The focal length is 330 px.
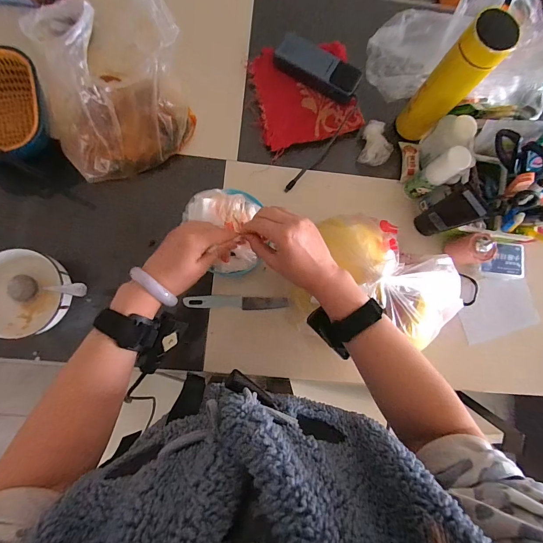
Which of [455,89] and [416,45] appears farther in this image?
[416,45]

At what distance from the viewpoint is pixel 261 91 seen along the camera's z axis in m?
0.593

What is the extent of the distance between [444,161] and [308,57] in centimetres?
30.1

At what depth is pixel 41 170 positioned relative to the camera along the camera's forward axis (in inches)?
24.57

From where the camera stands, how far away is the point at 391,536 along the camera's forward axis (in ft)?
0.639

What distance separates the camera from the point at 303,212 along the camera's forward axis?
63.3 centimetres

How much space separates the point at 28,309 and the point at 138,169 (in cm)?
28.4

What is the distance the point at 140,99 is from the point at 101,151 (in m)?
0.101

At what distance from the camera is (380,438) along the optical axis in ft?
0.860

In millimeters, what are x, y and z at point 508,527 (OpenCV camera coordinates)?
(140, 151, 192)

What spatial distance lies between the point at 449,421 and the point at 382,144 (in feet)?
1.500

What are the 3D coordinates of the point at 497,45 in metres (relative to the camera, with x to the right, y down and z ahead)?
(0.286, -0.285, 0.402)

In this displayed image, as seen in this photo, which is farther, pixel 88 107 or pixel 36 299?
pixel 36 299

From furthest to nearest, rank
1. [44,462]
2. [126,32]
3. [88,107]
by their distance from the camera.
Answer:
[126,32]
[88,107]
[44,462]

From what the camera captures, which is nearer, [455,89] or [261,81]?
[455,89]

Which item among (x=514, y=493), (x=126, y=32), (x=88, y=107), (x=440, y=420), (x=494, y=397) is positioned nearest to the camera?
(x=514, y=493)

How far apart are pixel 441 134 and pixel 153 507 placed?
0.607 meters

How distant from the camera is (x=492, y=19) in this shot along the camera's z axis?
1.312 ft

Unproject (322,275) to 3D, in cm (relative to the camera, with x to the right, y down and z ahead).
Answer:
(5.7, 0.4, 36.5)

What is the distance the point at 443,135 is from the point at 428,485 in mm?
509

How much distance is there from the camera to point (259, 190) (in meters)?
0.613

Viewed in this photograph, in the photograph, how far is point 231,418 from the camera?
0.244 metres

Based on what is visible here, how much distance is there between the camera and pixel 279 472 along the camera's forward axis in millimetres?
199
